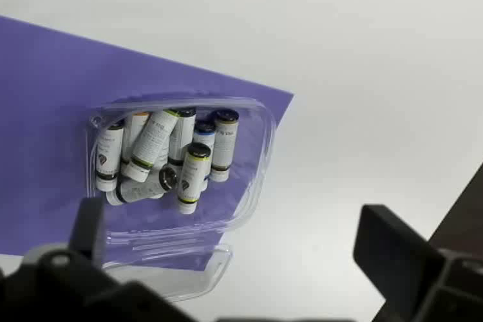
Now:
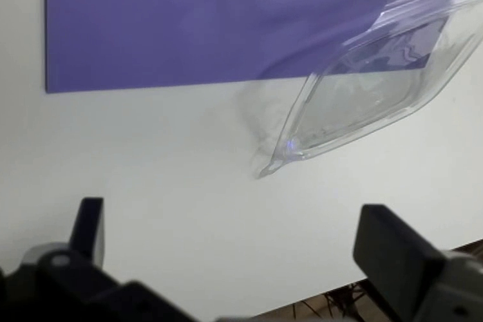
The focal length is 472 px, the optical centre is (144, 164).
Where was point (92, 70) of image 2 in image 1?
out of view
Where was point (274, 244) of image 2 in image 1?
out of view
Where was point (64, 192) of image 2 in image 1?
out of view
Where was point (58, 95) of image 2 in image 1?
out of view
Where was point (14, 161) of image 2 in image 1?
out of view
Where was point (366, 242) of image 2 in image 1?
on the gripper
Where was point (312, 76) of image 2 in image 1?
[118, 260]
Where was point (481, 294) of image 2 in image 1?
on the gripper
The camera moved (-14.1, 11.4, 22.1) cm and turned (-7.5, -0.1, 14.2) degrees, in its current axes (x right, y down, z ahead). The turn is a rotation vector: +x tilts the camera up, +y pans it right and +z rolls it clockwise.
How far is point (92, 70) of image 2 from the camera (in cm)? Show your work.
In image 1: out of view, so can't triangulate
Estimated depth ≈ 29.4 cm
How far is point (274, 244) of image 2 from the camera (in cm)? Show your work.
In image 1: out of view, so can't triangulate
Estimated depth ≈ 48.7 cm
